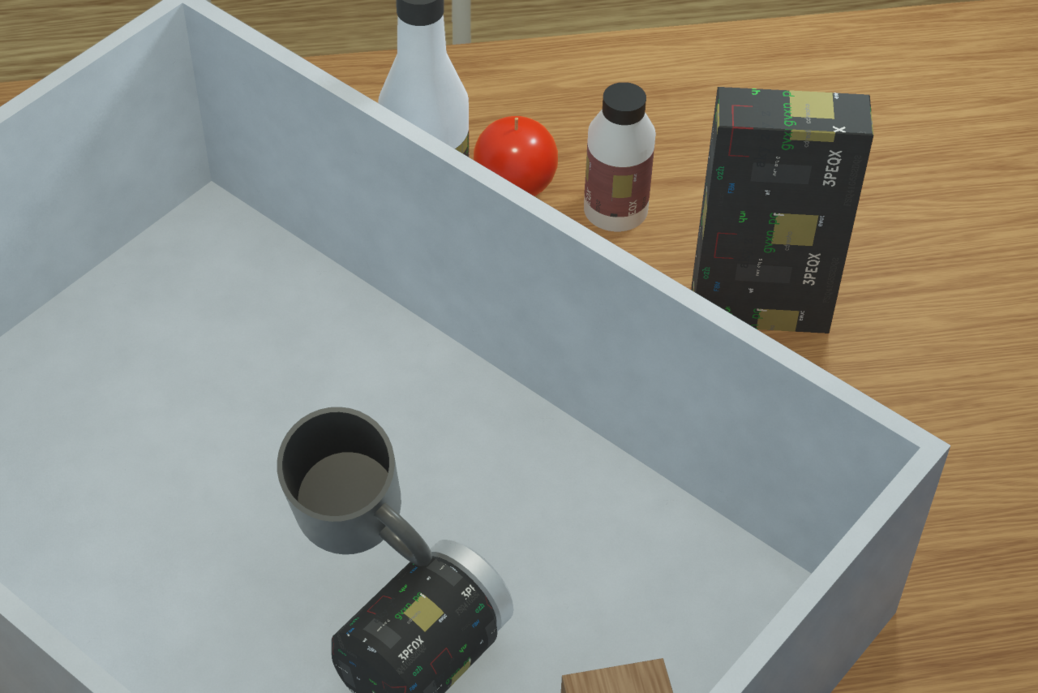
Question: Give me the depth of the bottle at [619, 160]. Roughly is fine.
Answer: Roughly 1.25 m from the viewpoint.

Question: Is point [478, 96] more remote from the camera than the mug at [344, 482]?
Answer: yes

Question: Which of these two is further from the camera: point [649, 205], point [288, 641]?
Answer: The more distant is point [649, 205].

